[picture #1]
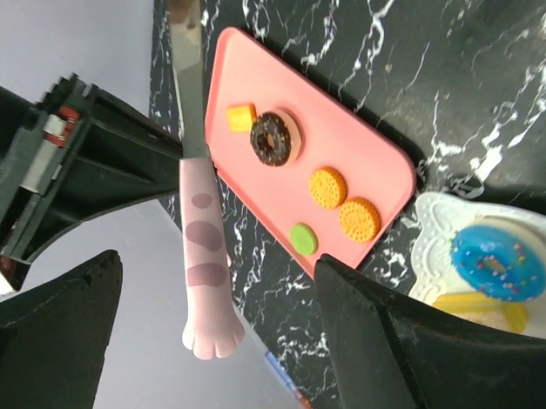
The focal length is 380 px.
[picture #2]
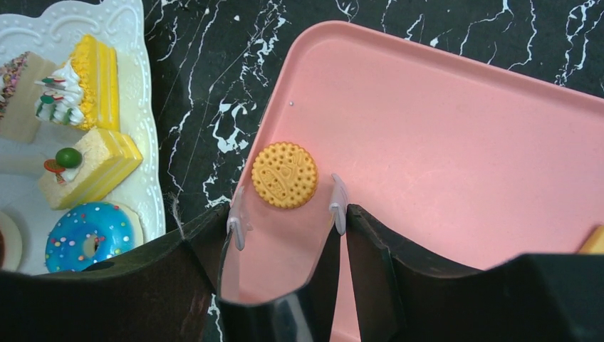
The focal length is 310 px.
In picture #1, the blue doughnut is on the right.
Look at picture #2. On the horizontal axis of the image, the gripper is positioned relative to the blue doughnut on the right.
